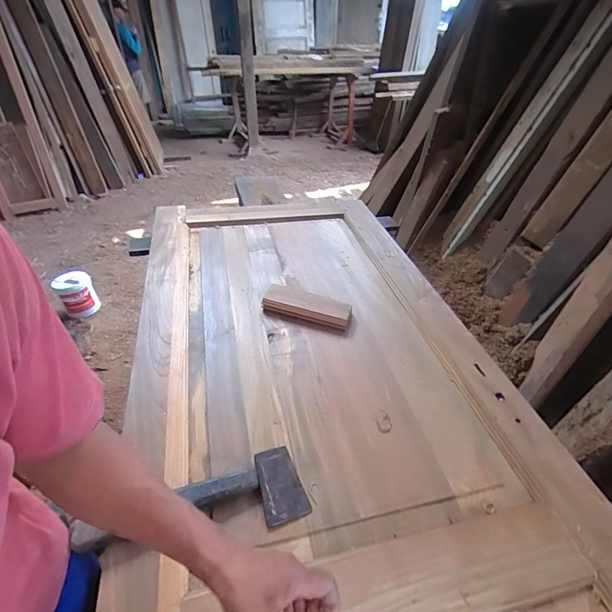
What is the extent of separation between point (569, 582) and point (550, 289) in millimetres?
867

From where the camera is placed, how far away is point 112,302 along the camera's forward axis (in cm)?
205.8

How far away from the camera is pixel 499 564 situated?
1.806 feet

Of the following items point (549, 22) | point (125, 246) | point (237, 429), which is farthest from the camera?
point (125, 246)

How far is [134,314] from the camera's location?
6.539 ft

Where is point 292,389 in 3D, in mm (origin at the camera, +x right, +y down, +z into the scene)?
(-28, 177, 785)

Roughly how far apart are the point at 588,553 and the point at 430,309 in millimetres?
586

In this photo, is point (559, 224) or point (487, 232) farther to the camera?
point (487, 232)

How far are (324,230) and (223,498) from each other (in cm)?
92.2

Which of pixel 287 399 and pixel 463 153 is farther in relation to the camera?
pixel 463 153

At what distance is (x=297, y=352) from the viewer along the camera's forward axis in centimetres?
86.5

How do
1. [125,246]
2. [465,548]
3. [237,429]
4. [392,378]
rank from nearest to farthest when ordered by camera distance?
[465,548]
[237,429]
[392,378]
[125,246]

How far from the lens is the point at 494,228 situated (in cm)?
143.4

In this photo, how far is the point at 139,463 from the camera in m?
0.409

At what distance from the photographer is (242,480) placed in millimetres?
606

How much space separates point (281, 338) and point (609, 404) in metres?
0.800

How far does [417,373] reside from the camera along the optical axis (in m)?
0.839

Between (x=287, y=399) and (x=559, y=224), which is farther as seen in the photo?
(x=559, y=224)

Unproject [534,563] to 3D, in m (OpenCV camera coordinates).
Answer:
(0.340, 0.383, 0.553)

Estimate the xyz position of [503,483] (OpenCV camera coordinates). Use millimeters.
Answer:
(346, 311, 652)

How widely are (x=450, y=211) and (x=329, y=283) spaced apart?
88.2 cm

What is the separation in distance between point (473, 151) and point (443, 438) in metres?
1.442

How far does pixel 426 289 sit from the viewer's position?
1.077 metres
